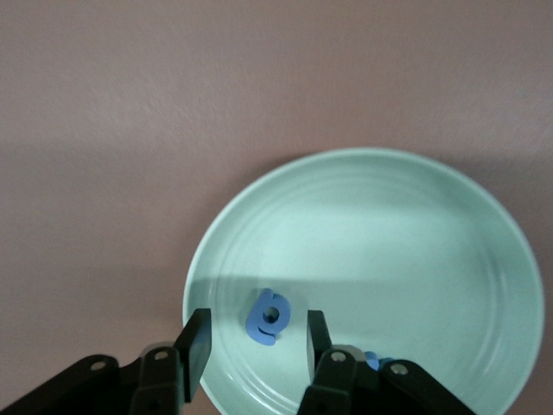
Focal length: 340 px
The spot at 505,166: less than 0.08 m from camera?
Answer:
No.
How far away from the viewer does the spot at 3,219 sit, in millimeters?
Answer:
217 mm.
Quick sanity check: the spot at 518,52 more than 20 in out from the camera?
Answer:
No.
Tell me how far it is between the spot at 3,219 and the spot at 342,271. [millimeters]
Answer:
221 mm.
